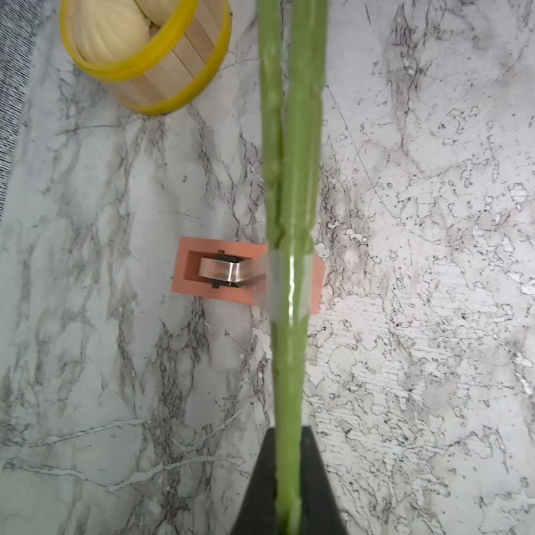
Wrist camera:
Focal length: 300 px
- Do you need to move left to be aligned with the tape dispenser at (201, 270)? True or false?
- True.
- Please report the distance between the lens and the tape dispenser at (201, 270).
- 222 mm.
